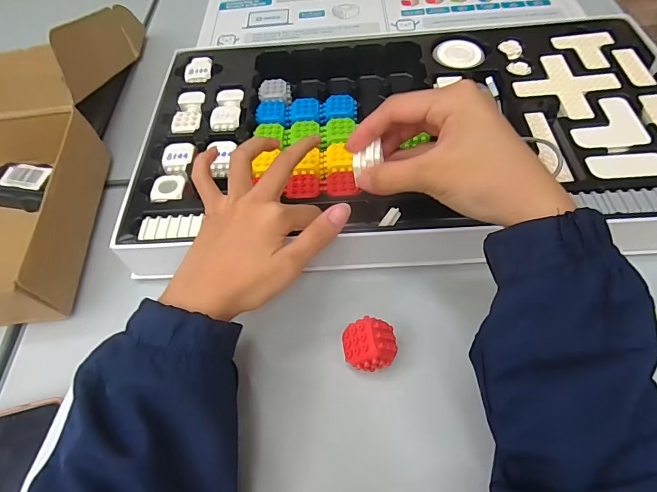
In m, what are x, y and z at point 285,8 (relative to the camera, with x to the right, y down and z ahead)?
(-0.066, -0.362, 0.620)

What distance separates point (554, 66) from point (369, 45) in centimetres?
20.6

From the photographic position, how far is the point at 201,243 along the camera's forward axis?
0.986ft

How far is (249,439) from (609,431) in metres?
0.23

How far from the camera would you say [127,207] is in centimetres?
36.9

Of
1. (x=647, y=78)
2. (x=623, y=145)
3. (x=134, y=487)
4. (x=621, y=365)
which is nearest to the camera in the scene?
(x=621, y=365)

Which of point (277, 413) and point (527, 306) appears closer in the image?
point (527, 306)

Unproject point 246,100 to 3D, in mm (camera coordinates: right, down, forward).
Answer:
(-91, -160, 448)

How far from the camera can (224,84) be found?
46.3 centimetres

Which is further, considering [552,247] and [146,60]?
[146,60]

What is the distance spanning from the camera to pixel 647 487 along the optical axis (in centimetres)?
19.5

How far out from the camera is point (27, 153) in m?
0.51

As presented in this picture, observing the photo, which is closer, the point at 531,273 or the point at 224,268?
the point at 531,273

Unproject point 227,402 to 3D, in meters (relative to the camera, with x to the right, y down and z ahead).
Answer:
(-0.066, 0.101, 0.264)

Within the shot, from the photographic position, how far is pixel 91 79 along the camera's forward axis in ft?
1.48

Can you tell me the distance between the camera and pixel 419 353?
332mm

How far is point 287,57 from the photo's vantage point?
0.49 meters

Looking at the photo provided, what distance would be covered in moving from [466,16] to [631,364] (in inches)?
21.25

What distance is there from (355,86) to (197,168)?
0.929ft

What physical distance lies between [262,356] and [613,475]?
24.2 centimetres

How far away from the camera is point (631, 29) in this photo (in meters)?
0.46

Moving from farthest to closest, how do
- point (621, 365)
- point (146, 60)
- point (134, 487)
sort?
point (146, 60) → point (134, 487) → point (621, 365)
